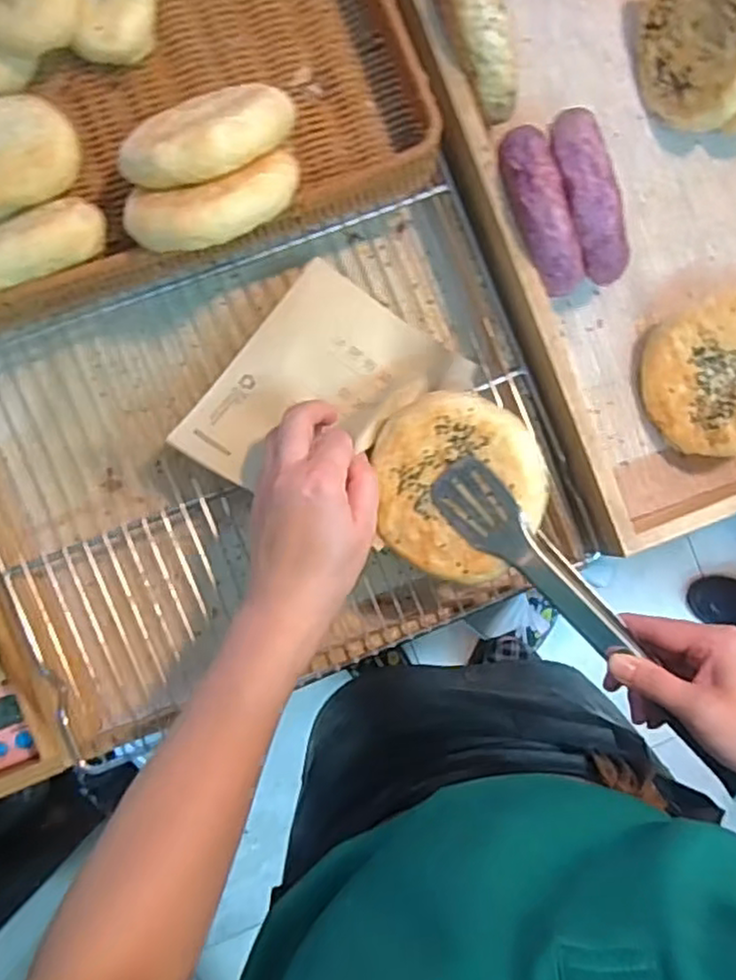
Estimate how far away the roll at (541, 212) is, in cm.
46.7
